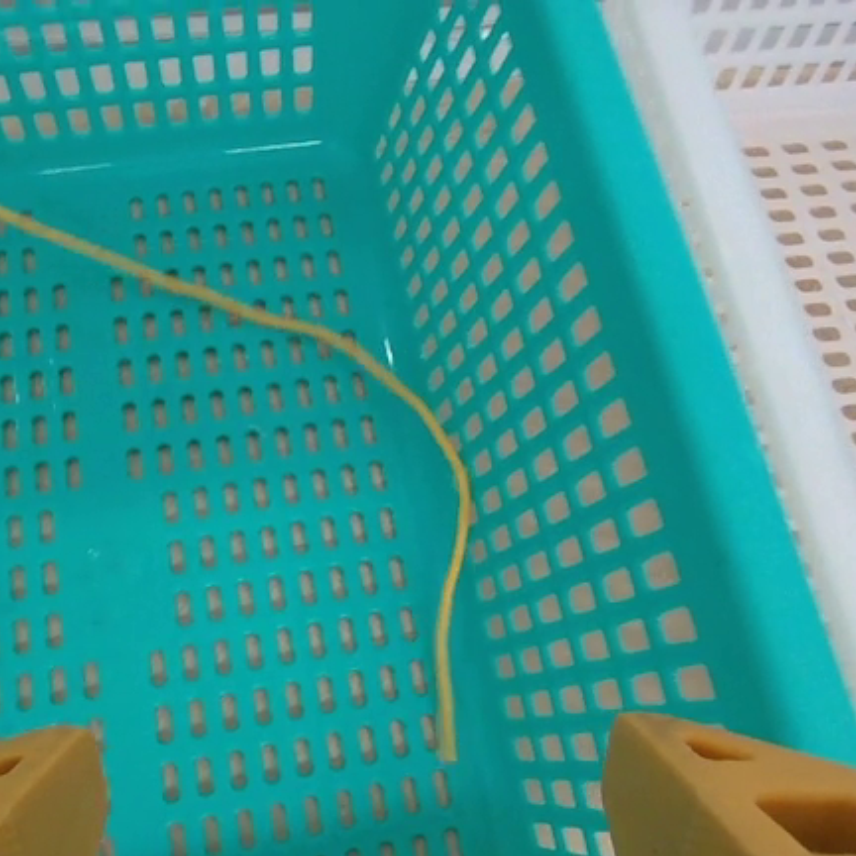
finger alignment to the white basket @ (849, 100) (cm): 18.6 to the right, 7.1 up
left/right shift for the teal basket @ (28, 494) (cm): 9.4 to the left
jaw tips to the white basket @ (849, 100) forward along the gripper's axis (cm): 24.7
forward reach from the gripper tips to the teal basket @ (28, 494) (cm): 13.1
